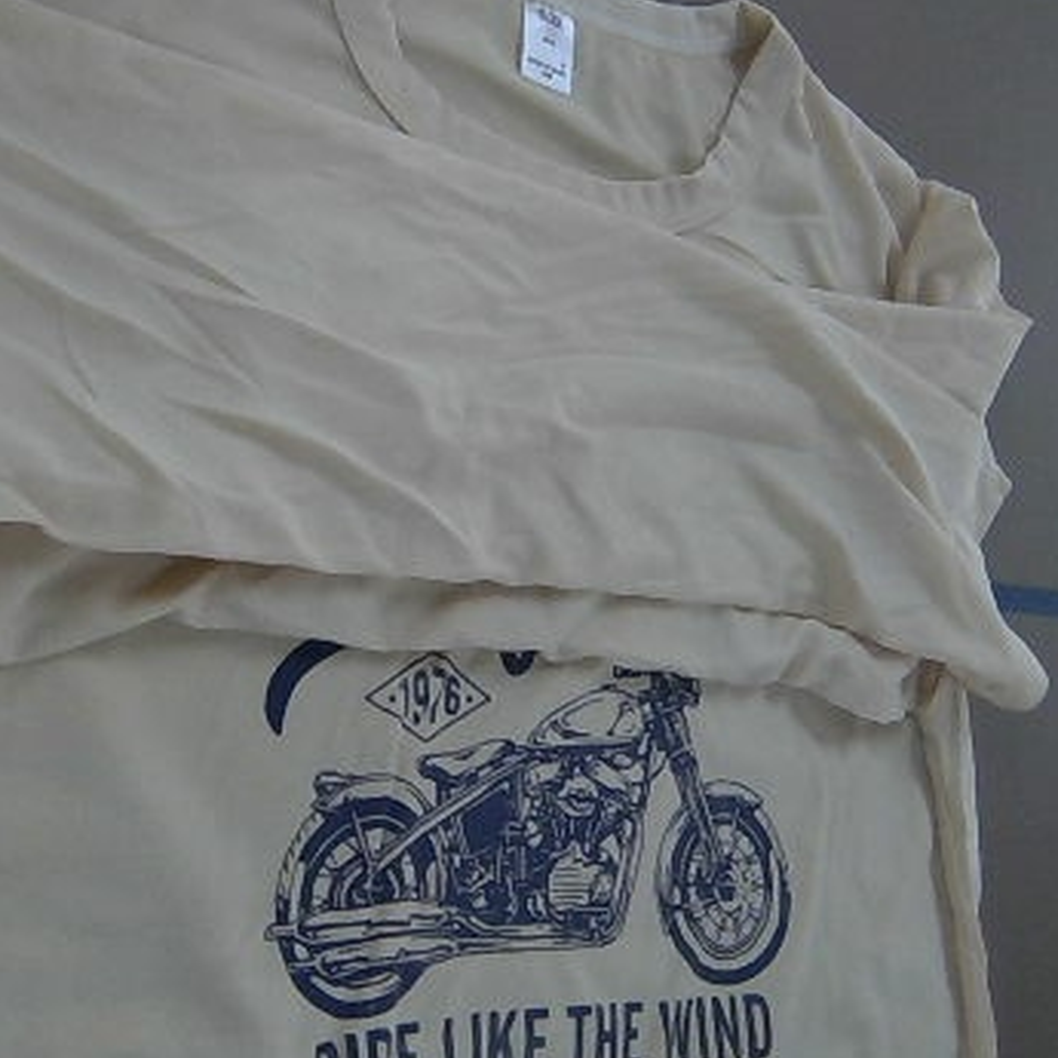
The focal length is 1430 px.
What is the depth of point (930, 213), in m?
0.50
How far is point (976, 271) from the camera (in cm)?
49.8
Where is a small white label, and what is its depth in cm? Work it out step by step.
Pixel: (547, 29)
Edges: (545, 83), (550, 6)
Span in pixels = √((550 − 545)² + (83 − 6)²) = 77 px
Real span ≈ 2.4 cm
Distance = focal length × real span / span in pixels = 1430 × 2.4 / 77 = 44.6 cm
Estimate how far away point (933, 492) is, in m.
0.47
